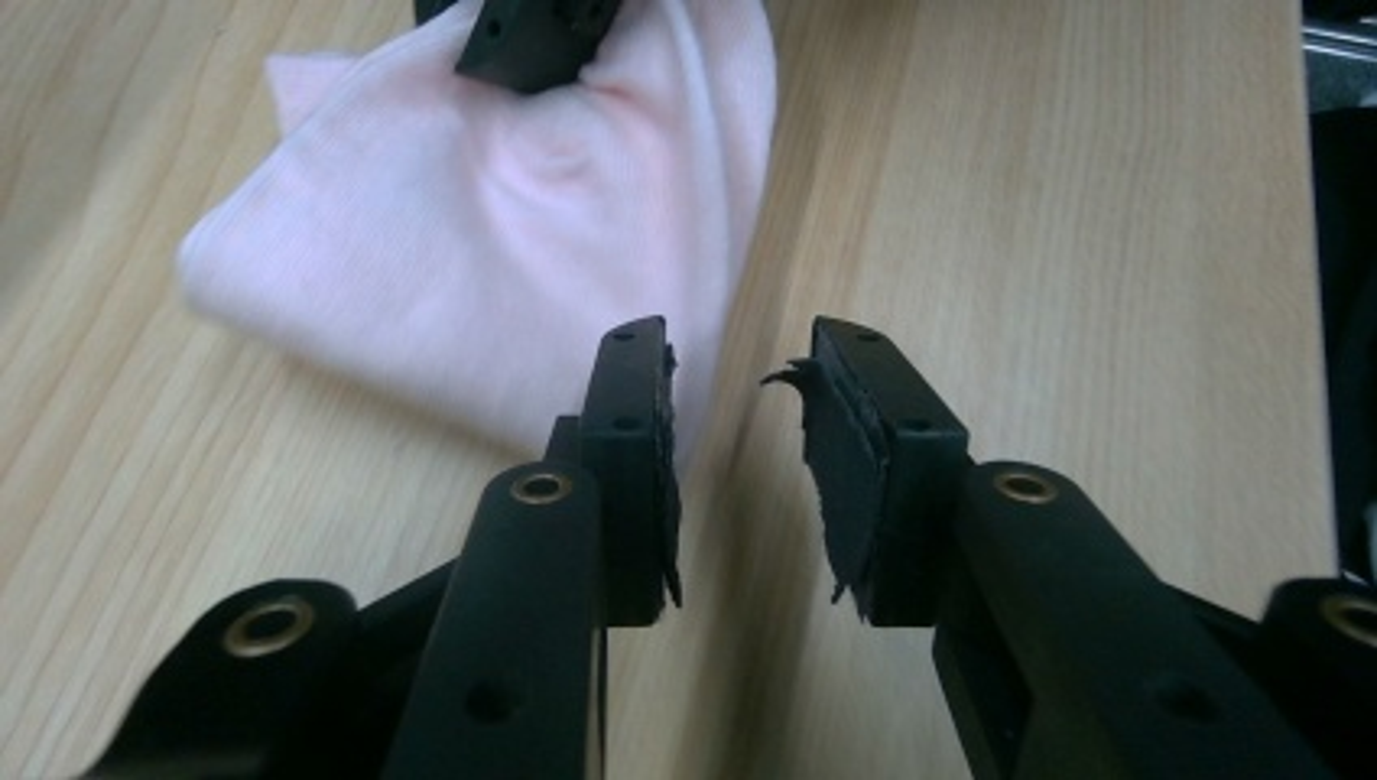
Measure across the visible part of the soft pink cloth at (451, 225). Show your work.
True size ~ 8.8 cm
Edge pixels: (199, 225), (751, 225)
Apparent size = 751 - 199 = 552 px
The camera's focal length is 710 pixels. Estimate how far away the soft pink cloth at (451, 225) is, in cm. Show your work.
Distance from the camera = focal length * true size / apparent size = 710 * 8.8 / 552 = 11.3 cm
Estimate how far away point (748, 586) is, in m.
0.112
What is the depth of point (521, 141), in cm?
12.8
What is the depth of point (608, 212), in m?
0.124
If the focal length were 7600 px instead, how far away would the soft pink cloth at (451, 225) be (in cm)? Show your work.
Distance from the camera = focal length * true size / apparent size = 7600 * 8.8 / 552 = 121.2 cm
